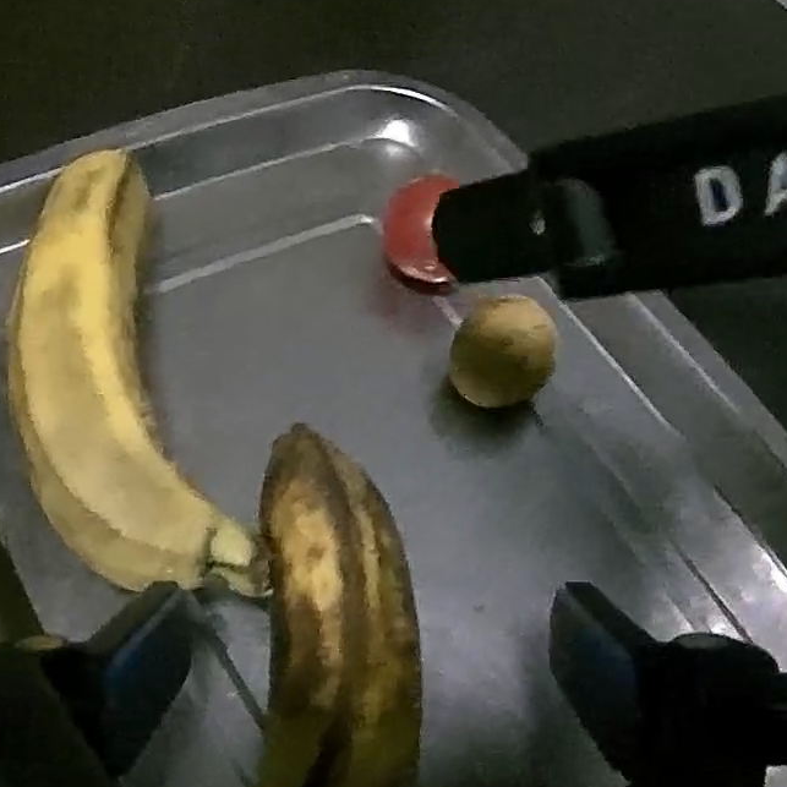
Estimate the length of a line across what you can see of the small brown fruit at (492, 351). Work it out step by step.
Real span ≈ 2.7 cm
Edge pixels: (451, 346), (555, 361)
Span in the image = √((555 - 451)² + (361 - 346)²) = 105 px
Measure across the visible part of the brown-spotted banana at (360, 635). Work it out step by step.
Real span ≈ 2.8 cm
Edge pixels: (272, 631), (419, 639)
Span in the image = √((419 - 272)² + (639 - 631)²) = 147 px
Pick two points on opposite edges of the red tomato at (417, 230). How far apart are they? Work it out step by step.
Real span ≈ 3.0 cm
Edge pixels: (415, 283), (421, 176)
Span in the image = √((421 - 415)² + (283 - 176)²) = 107 px
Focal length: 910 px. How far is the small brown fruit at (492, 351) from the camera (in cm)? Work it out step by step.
Distance = focal length · real span / span in the image = 910 · 2.7 / 105 = 23.4 cm
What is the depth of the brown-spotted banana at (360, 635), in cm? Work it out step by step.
Distance = focal length · real span / span in the image = 910 · 2.8 / 147 = 17.3 cm
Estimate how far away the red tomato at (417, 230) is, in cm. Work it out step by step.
Distance = focal length · real span / span in the image = 910 · 3.0 / 107 = 25.5 cm
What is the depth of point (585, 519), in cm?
22.5
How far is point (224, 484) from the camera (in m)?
0.214
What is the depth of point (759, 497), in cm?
22.7
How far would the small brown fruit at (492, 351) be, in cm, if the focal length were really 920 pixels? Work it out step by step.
Distance = focal length · real span / span in the image = 920 · 2.7 / 105 = 23.7 cm
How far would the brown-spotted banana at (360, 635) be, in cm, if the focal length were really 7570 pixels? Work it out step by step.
Distance = focal length · real span / span in the image = 7570 · 2.8 / 147 = 144.2 cm
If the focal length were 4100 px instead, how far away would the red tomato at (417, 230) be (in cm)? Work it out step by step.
Distance = focal length · real span / span in the image = 4100 · 3.0 / 107 = 115.0 cm
